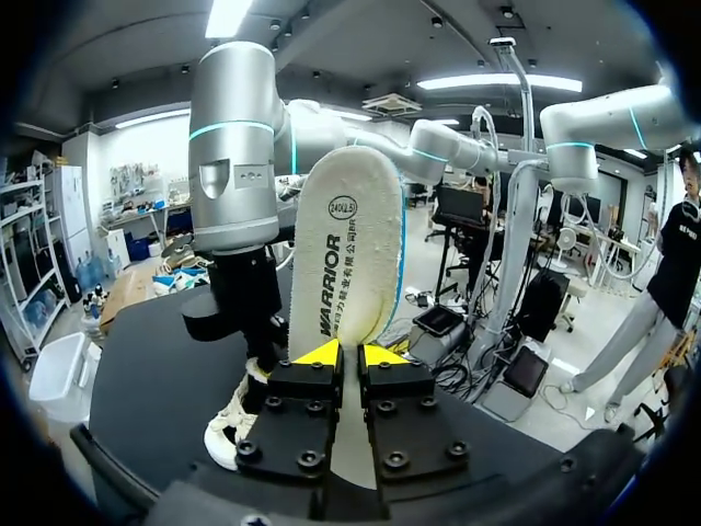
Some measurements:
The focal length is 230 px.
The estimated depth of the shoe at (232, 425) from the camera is 0.21 meters.
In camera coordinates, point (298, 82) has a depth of 3.73 meters.
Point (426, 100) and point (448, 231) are 4.30 meters apart.
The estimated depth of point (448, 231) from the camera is 1.80 meters.
